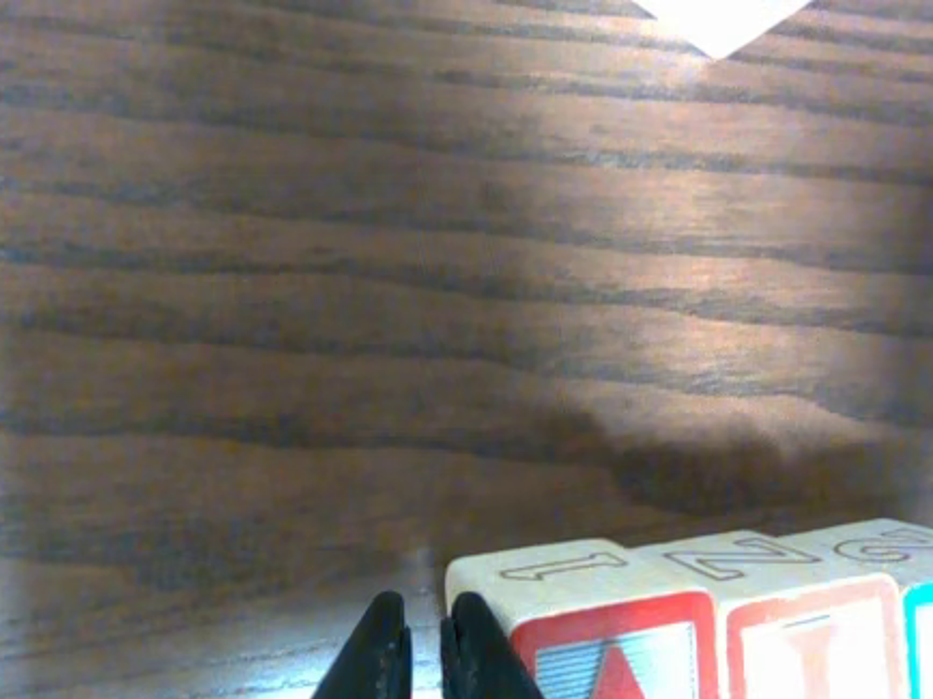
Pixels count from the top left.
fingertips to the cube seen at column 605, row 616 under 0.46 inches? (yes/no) No
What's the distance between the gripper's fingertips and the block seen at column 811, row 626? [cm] The distance separating the block seen at column 811, row 626 from the fingertips is 5.4 centimetres.
